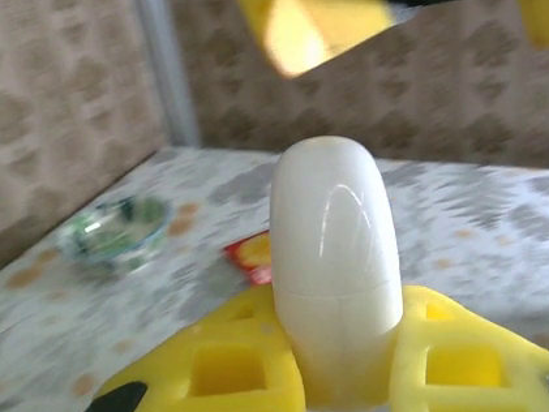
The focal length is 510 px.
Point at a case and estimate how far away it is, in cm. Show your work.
Position in the image: (334, 265)
Edges: (273, 277), (399, 267)
Size in the image = √((399 - 273)² + (277 - 267)²) = 126 px
Real size ≈ 1.9 cm
Distance from the camera = focal length · real size / size in the image = 510 · 1.9 / 126 = 7.7 cm
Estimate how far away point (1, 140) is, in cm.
62.0
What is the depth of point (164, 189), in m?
0.75
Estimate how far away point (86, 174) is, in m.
0.75
